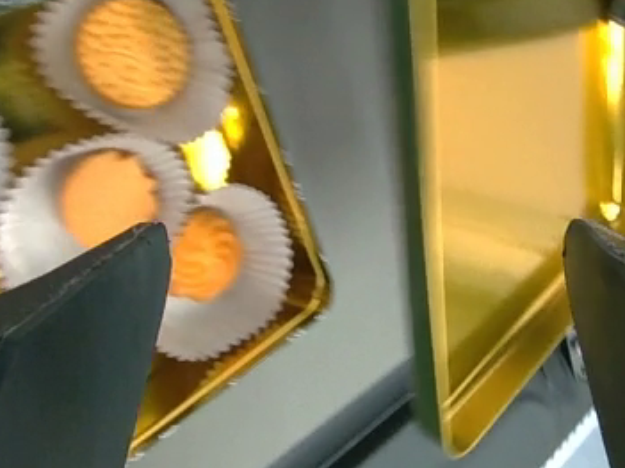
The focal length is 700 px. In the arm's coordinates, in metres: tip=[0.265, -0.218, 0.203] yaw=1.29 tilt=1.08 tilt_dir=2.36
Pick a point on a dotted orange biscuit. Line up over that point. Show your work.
Dotted orange biscuit: at (130, 45)
Where the gripper would land: (89, 203)
Offset right in the image ~ 0.018 m
Offset up in the image ~ 0.065 m
Image right, in the arm's axes = (cos(yaw), sin(yaw)) = (cos(1.29), sin(1.29)) = (0.277, 0.961)
Image up, in the arm's axes = (-sin(yaw), cos(yaw)) = (-0.961, 0.277)
Move = offset right * image right + offset up * image up = 0.018 * (0.277, 0.961) + 0.065 * (-0.961, 0.277) = (-0.057, 0.035) m
New position = tip + move = (0.265, -0.218) + (-0.057, 0.035) = (0.208, -0.183) m
Distance to move = sqrt((-0.057)**2 + 0.035**2) = 0.067 m
Lined up before moving (within 0.02 m)? 0.067 >= 0.02, so no
